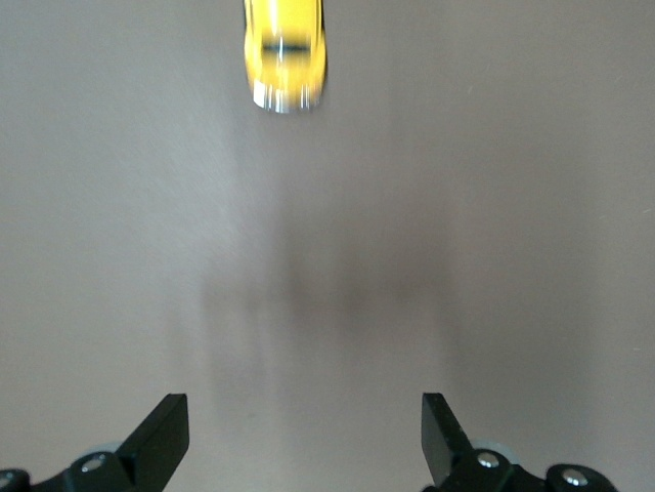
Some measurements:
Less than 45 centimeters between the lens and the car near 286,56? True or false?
true
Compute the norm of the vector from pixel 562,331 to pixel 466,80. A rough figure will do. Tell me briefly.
19 centimeters or so.
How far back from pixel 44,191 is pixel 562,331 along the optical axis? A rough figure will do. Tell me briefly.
About 5 centimeters.
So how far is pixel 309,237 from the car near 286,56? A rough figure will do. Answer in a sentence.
My estimate is 11 centimeters.
